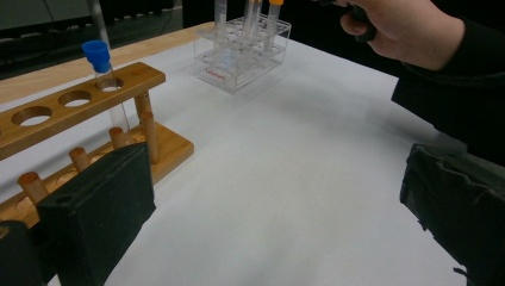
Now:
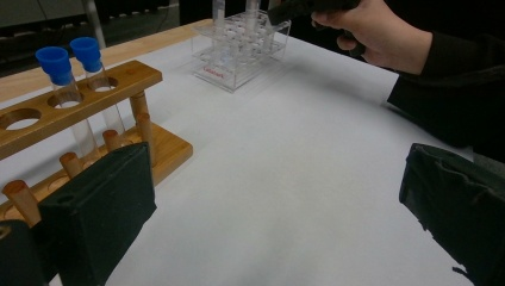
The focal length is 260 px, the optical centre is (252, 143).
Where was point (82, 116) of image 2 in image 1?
[90, 114]
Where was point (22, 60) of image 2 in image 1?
[28, 60]
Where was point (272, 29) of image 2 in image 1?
[272, 32]
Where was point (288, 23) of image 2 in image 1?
[288, 26]
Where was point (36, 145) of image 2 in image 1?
[44, 142]
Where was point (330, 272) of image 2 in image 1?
[323, 265]
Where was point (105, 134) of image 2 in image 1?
[111, 131]
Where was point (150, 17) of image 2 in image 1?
[154, 19]
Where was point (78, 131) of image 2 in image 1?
[86, 128]
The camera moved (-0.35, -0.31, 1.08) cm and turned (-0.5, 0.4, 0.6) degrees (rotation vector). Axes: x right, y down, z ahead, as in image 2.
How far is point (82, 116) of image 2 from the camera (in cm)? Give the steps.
Match in image 1: (90, 114)
Lens distortion: small
Corrected for the turn = (90, 114) rotated by (0.5, -0.4, -0.6) degrees = (87, 113)
Parallax in x = 87 − 82 = 5 px, too small to triangulate
Estimated depth ≈ 18.4 cm
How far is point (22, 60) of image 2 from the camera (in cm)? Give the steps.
Match in image 1: (28, 60)
Lens distortion: small
Corrected for the turn = (28, 60) rotated by (0.5, -0.4, -0.6) degrees = (23, 59)
Parallax in x = 23 − 22 = 1 px, too small to triangulate
Estimated depth ≈ 148.3 cm
